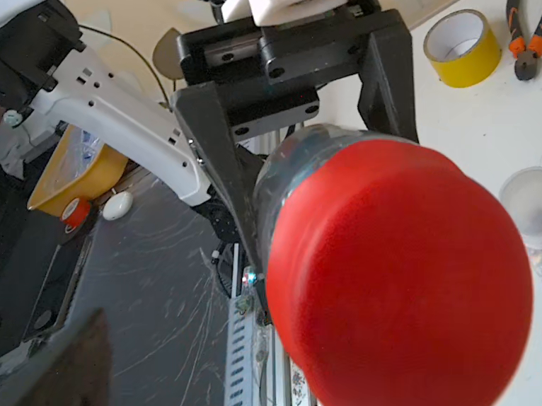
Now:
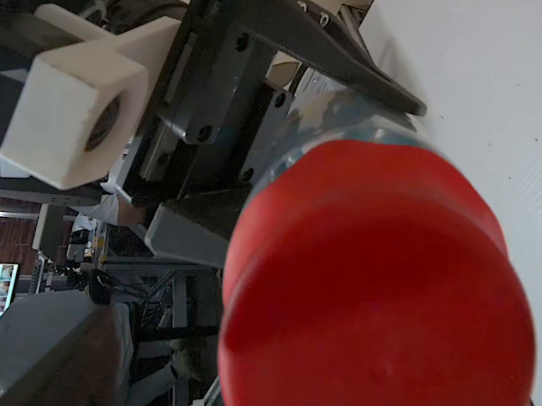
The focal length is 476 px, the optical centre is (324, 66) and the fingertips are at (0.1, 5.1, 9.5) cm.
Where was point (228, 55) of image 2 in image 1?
[338, 47]
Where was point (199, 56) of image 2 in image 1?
[319, 29]
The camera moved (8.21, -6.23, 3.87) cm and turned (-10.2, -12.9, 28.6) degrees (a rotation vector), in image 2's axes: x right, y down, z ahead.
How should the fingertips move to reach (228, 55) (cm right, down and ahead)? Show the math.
In image 1: (338, 47)
Lens distortion: small
Corrected for the turn = (338, 47) rotated by (10.2, 12.9, -28.6) degrees = (412, -70)
Parallax in x = 412 - 228 = 184 px
Pixels from centre = 412 - 324 = 88 px
Depth = (focal length × move right - pixels from centre × move ahead) / parallax = (476 × 8.21 - 88 × 3.87) / 184 = (3907.96 - 340.56) / 184 = 3567.4 / 184 = 19.4 cm
Right of the camera = (x - centre x) × depth / focal length = (228 - 324) × 19.4 / 476 = -3.9 cm
Down from the camera = (y - centre y) × depth / focal length = (55 - 66) × 19.4 / 476 = -0.4 cm
From the fingertips = (right, down, depth) - fingertips = (-3.9, -0.4, 19.4) - (0.1, 5.1, 9.5) = (-4.0, -5.5, 9.9) cm
Would closing now pinch that exact spot? no
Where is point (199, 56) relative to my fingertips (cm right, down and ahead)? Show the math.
In image 1: (319, 29)
Lens distortion: small
Corrected for the turn = (319, 29) rotated by (10.2, 12.9, -28.6) degrees = (385, -76)
Parallax in x = 385 - 199 = 186 px
Pixels from centre = 385 - 324 = 61 px
Depth = (focal length × move right - pixels from centre × move ahead) / parallax = (476 × 8.21 - 61 × 3.87) / 186 = (3907.96 - 236.07) / 186 = 3671.89 / 186 = 19.7 cm
Right of the camera = (x - centre x) × depth / focal length = (199 - 324) × 19.7 / 476 = -5.2 cm
Down from the camera = (y - centre y) × depth / focal length = (56 - 66) × 19.7 / 476 = -0.4 cm
From the fingertips = (right, down, depth) - fingertips = (-5.2, -0.4, 19.7) - (0.1, 5.1, 9.5) = (-5.3, -5.5, 10.2) cm
Would closing now pinch that exact spot? no
